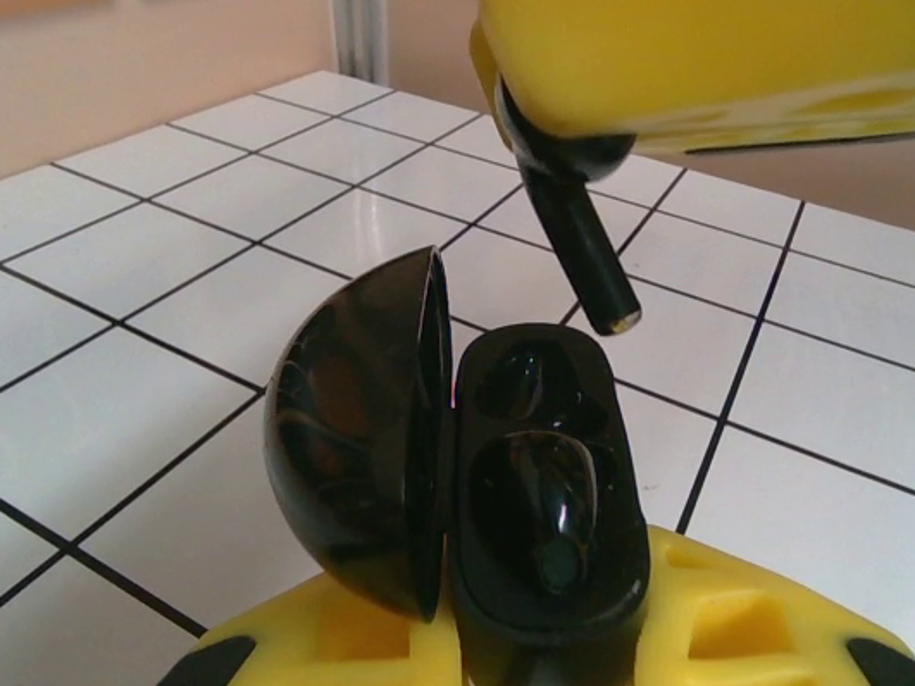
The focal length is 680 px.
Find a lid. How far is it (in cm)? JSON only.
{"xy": [361, 386], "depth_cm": 6.3}
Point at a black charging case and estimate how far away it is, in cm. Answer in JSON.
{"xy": [402, 467], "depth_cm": 5.8}
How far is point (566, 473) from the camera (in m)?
0.064
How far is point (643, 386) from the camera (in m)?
0.352
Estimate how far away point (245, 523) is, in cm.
26.6
